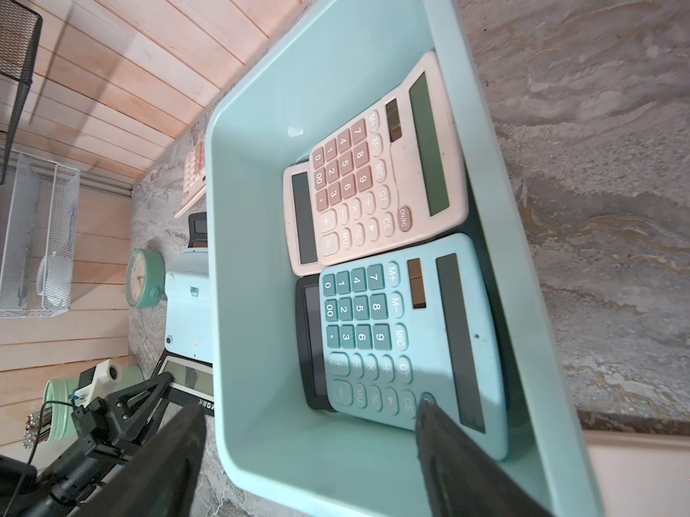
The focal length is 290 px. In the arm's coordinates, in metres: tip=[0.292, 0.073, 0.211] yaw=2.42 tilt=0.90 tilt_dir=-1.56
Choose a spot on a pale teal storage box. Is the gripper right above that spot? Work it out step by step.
Pale teal storage box: pixel (256, 224)
Where the gripper would land: (439, 363)
Error right in the image ~ -0.157 m
Error up in the image ~ 0.108 m
Image right, in the arm's axes = (cos(yaw), sin(yaw)) = (cos(2.42), sin(2.42)) = (-0.751, 0.661)
Image up, in the arm's axes = (-sin(yaw), cos(yaw)) = (-0.661, -0.751)
Move = error right * image right + error up * image up = -0.157 * (-0.751, 0.661) + 0.108 * (-0.661, -0.751) = (0.047, -0.185) m
Target = tip + move = (0.292, 0.073) + (0.047, -0.185) = (0.339, -0.112) m
Distance to move = sqrt(0.047**2 + (-0.185)**2) = 0.191 m
Lined up (within 0.02 m)? 0.191 >= 0.02, so no
